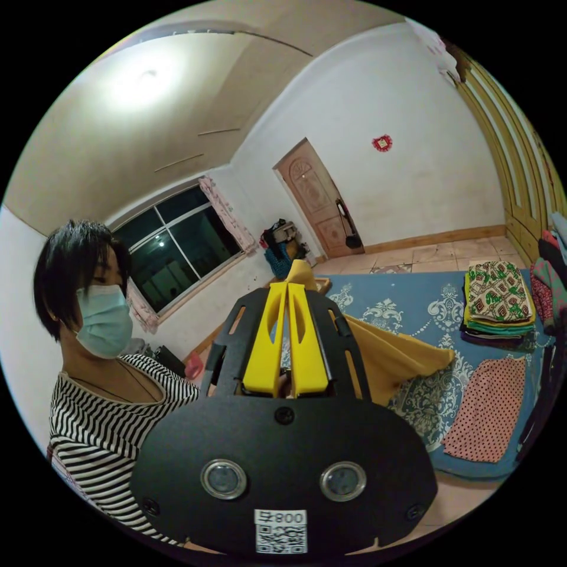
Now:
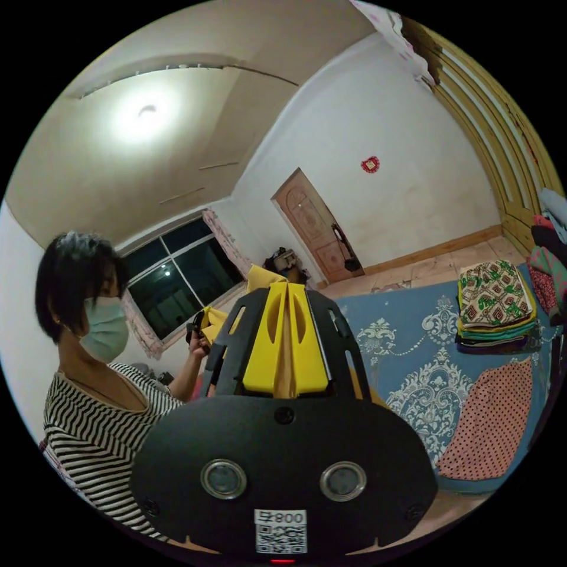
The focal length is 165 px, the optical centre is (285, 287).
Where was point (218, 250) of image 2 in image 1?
[214, 219]
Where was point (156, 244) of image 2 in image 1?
[151, 214]
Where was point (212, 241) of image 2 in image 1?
[208, 210]
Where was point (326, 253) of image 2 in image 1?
[328, 227]
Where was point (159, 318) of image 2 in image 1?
[154, 290]
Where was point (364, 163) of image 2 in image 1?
[376, 141]
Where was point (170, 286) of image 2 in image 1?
[165, 257]
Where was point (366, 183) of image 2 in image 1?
[376, 162]
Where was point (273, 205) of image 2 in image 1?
[274, 174]
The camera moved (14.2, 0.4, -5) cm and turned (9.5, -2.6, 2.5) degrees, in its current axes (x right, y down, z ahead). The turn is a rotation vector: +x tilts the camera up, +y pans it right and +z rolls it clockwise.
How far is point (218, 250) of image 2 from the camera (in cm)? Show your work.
In image 1: (214, 219)
Lens distortion: too large to triangulate
Depth by eye ≈ 485.6 cm
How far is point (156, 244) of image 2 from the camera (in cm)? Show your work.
In image 1: (151, 214)
Lens distortion: too large to triangulate
Depth by eye ≈ 386.8 cm
